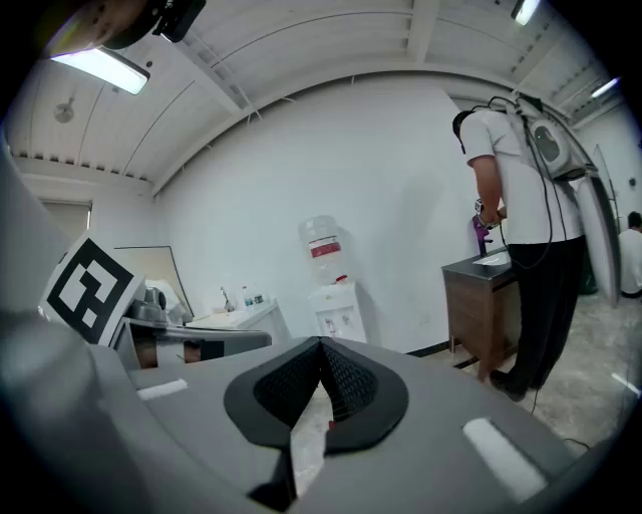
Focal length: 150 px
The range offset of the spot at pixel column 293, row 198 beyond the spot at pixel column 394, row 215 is 0.163 m.
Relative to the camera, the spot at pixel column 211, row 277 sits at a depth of 1.479 m.
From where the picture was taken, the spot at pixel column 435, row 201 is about 0.879 m away.
